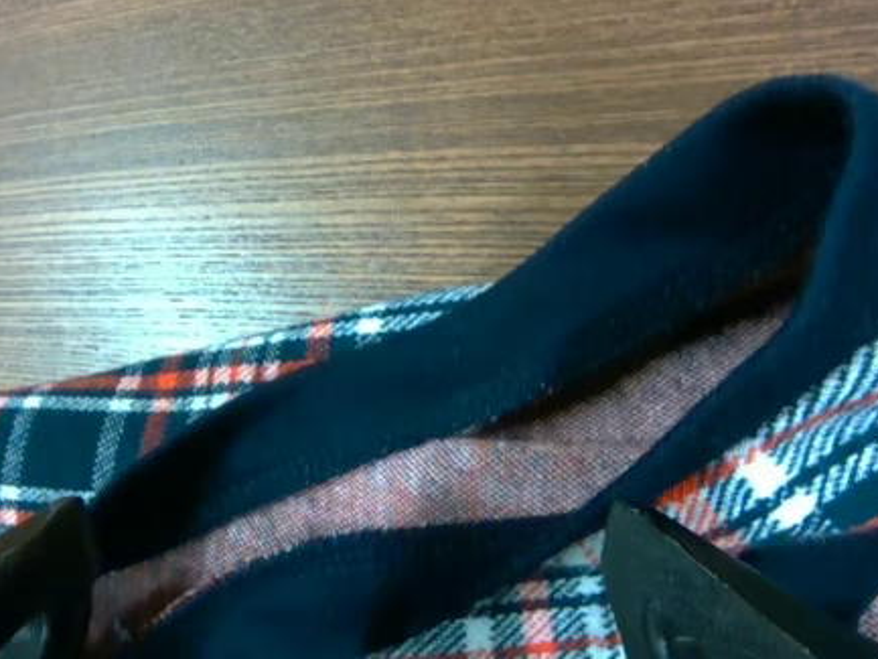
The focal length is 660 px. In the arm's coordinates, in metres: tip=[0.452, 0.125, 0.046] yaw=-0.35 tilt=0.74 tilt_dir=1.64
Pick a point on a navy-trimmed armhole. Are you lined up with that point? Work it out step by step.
Navy-trimmed armhole: at (820, 171)
Going straight down, the gripper lands at: (428, 512)
Offset right in the image ≈ 0.070 m
Offset up in the image ≈ 0.058 m
Image right, in the arm's axes = (cos(yaw), sin(yaw)) = (cos(-0.35), sin(-0.35)) = (0.939, -0.343)
Image up, in the arm's axes = (-sin(yaw), cos(yaw)) = (0.343, 0.939)
Move = offset right * image right + offset up * image up = 0.070 * (0.939, -0.343) + 0.058 * (0.343, 0.939) = (0.086, 0.030) m
Target = tip + move = (0.452, 0.125) + (0.086, 0.030) = (0.538, 0.155) m
Distance to move = sqrt(0.086^2 + 0.030^2) = 0.091 m
Lined up (within 0.02 m)? 0.091 >= 0.02, so no
